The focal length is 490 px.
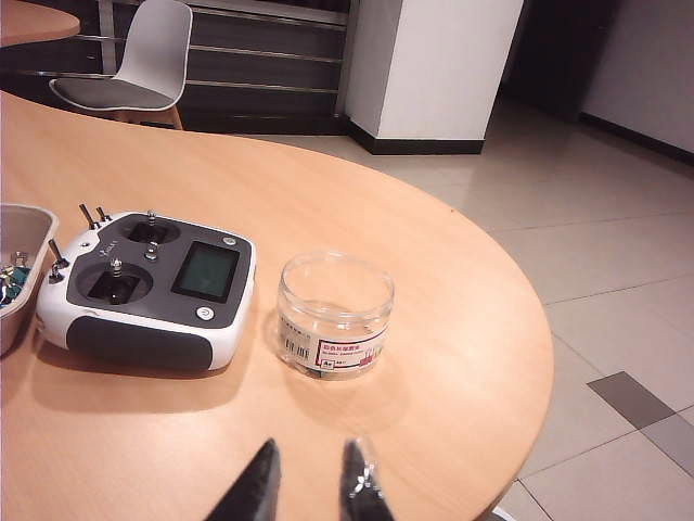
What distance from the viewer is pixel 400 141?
3243 millimetres

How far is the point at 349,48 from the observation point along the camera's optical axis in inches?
127.63

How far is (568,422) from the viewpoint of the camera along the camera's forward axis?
1421mm

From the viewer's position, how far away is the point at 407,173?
9.896 feet

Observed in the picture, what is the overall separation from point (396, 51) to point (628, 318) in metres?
1.940

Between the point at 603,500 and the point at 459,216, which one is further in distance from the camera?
the point at 603,500

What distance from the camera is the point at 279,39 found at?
3.071 metres

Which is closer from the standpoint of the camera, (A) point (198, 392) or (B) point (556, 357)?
(A) point (198, 392)

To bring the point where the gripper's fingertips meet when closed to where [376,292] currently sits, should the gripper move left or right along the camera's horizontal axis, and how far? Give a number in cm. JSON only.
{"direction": "right", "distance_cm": 3.0}

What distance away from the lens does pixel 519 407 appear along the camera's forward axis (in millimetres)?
410

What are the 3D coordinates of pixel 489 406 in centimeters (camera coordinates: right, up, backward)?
(11.2, -12.1, -40.6)

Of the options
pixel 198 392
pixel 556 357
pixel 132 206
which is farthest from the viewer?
pixel 556 357

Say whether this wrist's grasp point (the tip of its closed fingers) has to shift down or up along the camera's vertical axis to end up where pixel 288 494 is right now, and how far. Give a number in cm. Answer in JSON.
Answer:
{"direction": "down", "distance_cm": 11.1}

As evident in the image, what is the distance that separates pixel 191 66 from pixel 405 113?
1.323 m

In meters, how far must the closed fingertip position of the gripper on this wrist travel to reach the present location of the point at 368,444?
0.277

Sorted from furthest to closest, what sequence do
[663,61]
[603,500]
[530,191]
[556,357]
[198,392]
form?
[663,61] > [530,191] > [556,357] > [603,500] > [198,392]

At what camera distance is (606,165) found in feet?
12.530

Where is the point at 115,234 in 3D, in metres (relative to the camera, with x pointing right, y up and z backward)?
(-0.206, 0.021, -0.429)

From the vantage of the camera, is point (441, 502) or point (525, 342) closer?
point (441, 502)

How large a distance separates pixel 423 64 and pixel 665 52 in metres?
2.591

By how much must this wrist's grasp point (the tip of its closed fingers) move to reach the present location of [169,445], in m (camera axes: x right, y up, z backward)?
(-0.113, -0.087, -0.234)

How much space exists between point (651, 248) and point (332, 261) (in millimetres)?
2655

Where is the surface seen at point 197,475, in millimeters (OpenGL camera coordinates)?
(-98, -137, -314)

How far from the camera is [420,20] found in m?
2.888

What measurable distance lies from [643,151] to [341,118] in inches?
113.40

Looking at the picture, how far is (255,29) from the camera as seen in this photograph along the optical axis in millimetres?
2984

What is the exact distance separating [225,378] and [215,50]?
295.7 centimetres
